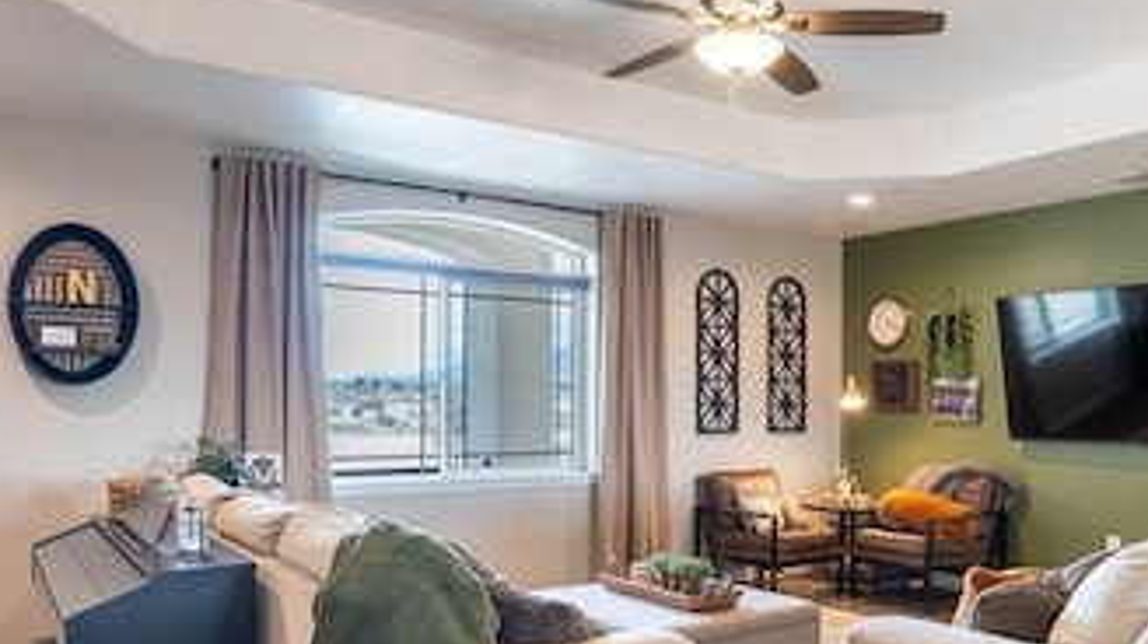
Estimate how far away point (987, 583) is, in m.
3.205
